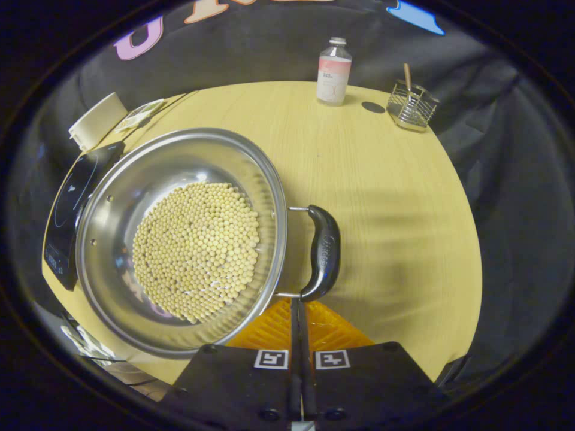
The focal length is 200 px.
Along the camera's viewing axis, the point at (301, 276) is nineteen centimetres out.
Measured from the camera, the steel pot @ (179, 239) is twenty-one centimetres away.
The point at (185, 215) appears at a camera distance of twenty-two centimetres.
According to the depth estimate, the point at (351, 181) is twenty-four centimetres from the camera.
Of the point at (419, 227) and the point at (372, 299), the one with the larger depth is the point at (419, 227).
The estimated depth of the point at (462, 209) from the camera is twenty-two centimetres.
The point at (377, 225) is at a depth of twenty-one centimetres.
